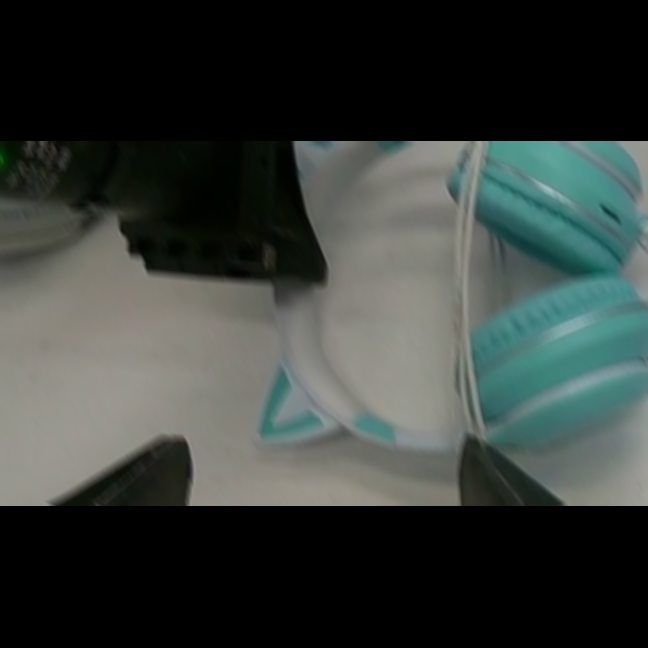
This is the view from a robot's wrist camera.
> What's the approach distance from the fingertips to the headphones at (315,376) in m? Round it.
Close to 0.15 m.
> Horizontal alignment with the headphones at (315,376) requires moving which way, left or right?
Should be left.
